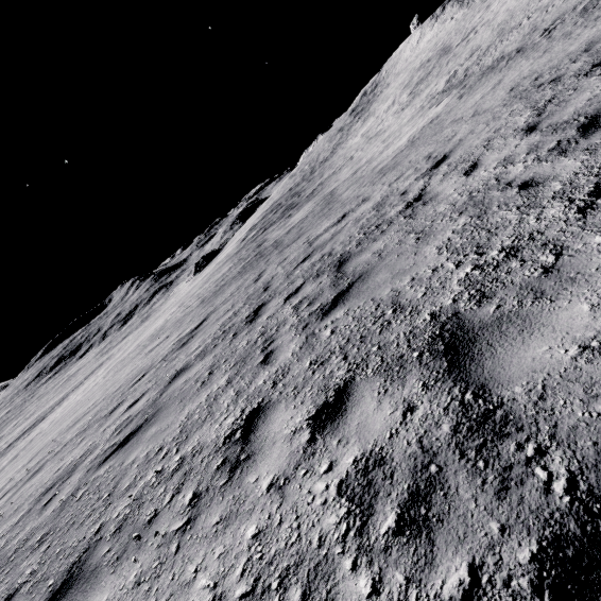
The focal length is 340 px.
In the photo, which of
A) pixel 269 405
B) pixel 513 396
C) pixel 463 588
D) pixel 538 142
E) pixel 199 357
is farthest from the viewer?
pixel 199 357

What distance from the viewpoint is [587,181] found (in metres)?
3.67

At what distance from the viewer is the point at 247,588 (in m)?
1.92

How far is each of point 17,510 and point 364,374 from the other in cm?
678

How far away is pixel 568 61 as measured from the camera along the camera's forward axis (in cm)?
860

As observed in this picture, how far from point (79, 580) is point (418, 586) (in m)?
3.19

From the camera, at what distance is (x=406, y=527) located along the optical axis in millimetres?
1707

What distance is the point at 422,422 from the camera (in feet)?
7.32

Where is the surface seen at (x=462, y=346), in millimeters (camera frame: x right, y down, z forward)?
(1248, 362, 2631)

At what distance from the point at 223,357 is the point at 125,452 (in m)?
2.07

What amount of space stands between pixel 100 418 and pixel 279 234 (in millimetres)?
12582

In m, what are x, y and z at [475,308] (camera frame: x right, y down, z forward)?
(1.50, 0.08, 2.95)

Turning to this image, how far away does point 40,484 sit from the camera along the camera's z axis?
6.15 metres

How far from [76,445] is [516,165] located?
9.71 meters

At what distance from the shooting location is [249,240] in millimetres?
27870

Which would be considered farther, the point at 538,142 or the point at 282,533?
the point at 538,142

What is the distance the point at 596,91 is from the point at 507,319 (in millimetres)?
5697

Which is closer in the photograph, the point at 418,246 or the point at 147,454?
the point at 147,454

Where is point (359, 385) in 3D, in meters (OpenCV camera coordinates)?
(0.52, 0.76, 2.97)

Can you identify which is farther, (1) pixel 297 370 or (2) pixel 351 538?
(1) pixel 297 370

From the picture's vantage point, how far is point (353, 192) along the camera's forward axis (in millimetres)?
14087

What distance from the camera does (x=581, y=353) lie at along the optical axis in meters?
1.99

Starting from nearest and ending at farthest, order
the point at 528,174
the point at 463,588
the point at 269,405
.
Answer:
the point at 463,588
the point at 269,405
the point at 528,174
